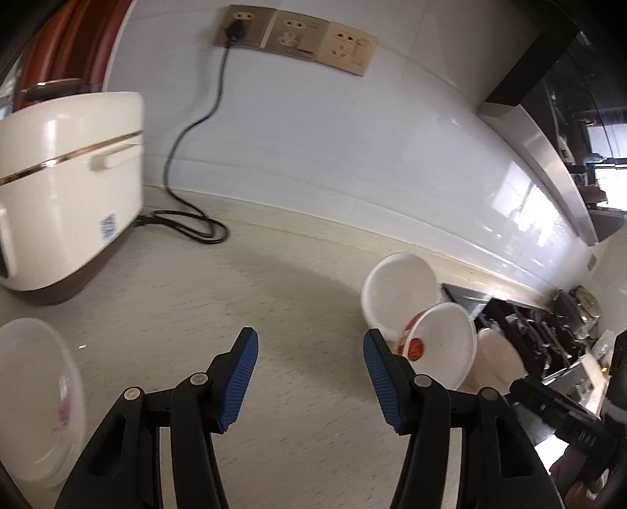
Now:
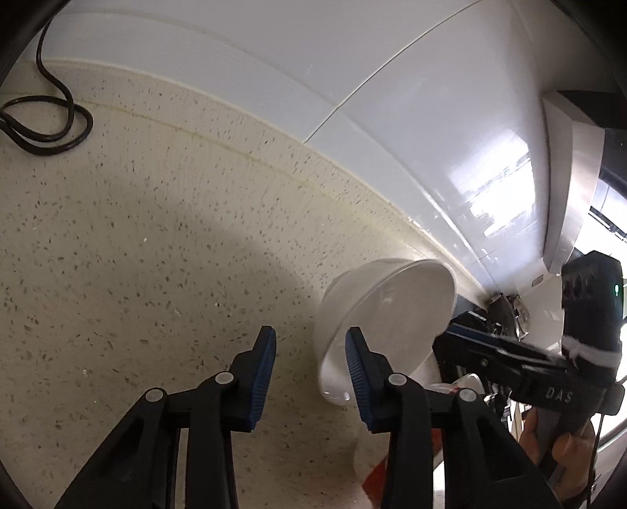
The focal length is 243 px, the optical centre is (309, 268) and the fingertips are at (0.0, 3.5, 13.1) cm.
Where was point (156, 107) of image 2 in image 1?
[260, 219]
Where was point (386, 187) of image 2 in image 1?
[411, 236]
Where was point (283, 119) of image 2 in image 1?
[329, 212]
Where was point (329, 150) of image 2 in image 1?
[362, 224]
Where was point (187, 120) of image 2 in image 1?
[279, 224]
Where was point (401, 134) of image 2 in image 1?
[416, 205]
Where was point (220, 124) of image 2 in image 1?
[297, 223]
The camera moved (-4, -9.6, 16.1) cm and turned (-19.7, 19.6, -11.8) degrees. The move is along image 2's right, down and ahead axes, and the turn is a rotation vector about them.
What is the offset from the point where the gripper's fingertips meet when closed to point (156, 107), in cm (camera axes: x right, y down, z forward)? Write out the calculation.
Same point in image 1: (260, 219)
Lens distortion: too large to triangulate
Depth ≈ 15.0 cm
Right of the camera ≈ -13.8 cm
Down from the camera ≈ -14.5 cm
From the fingertips = (right, down, depth) - fingertips = (-13.8, -14.5, 15.0) - (0.0, 3.5, 13.1) = (-13.8, -18.0, 1.9) cm
Between the fingers? no
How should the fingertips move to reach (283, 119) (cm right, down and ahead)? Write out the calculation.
Same point in image 1: (329, 212)
Lens distortion: too large to triangulate
Depth ≈ 20.5 cm
Right of the camera ≈ -2.5 cm
Down from the camera ≈ -14.6 cm
From the fingertips = (right, down, depth) - fingertips = (-2.5, -14.6, 20.5) - (0.0, 3.5, 13.1) = (-2.5, -18.1, 7.4) cm
Between the fingers? no
